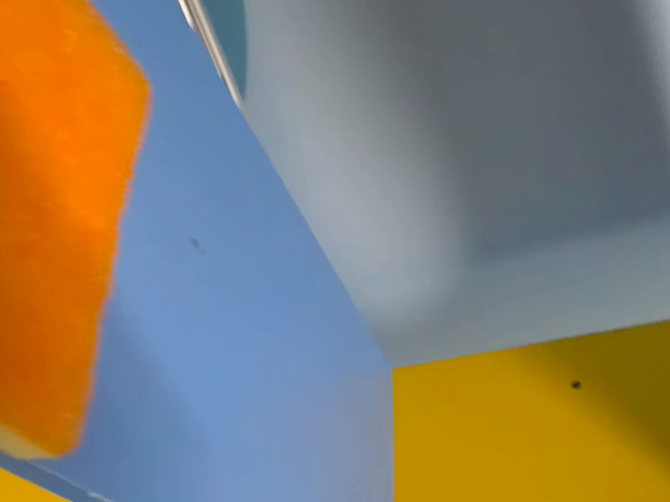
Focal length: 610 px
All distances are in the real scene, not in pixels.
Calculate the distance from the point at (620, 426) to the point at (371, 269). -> 226mm
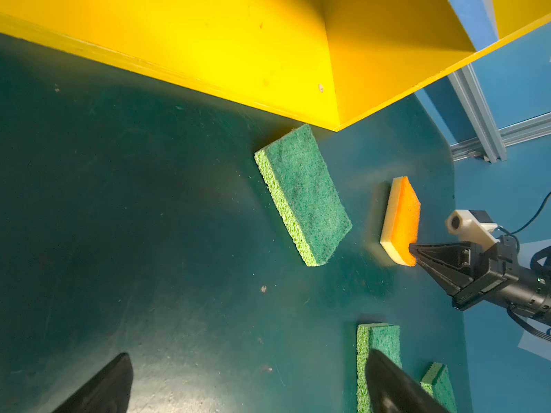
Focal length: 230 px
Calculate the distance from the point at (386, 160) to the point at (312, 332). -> 297mm
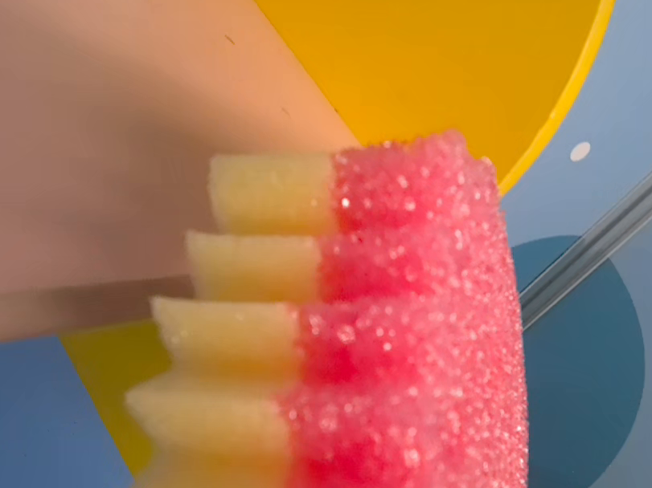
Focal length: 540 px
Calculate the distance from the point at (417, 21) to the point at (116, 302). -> 149mm
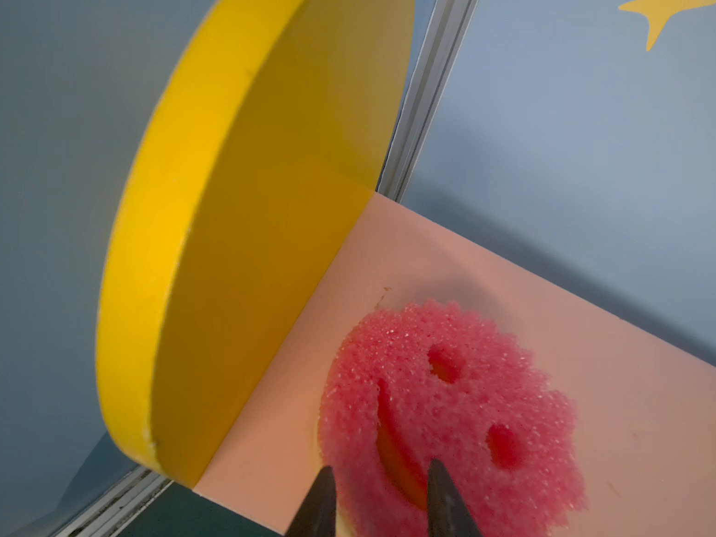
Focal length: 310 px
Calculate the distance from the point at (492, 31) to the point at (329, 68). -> 367mm
